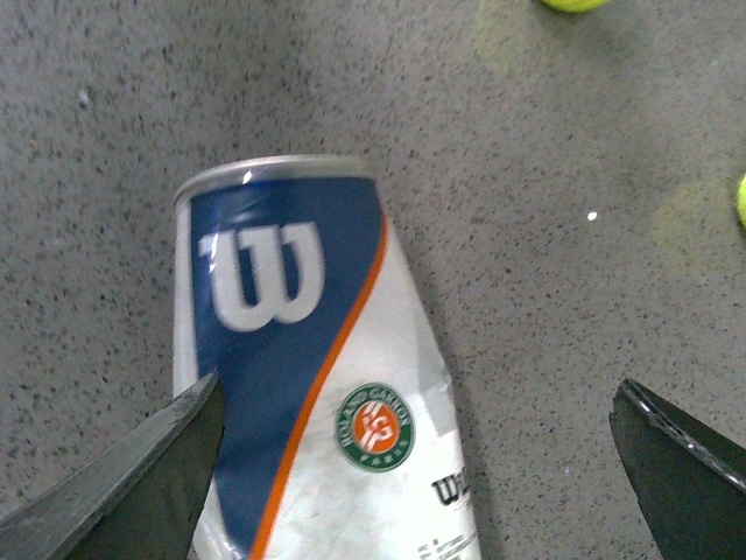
The separation between the fingertips and the can at (x=291, y=349) measures 5.1 centimeters.
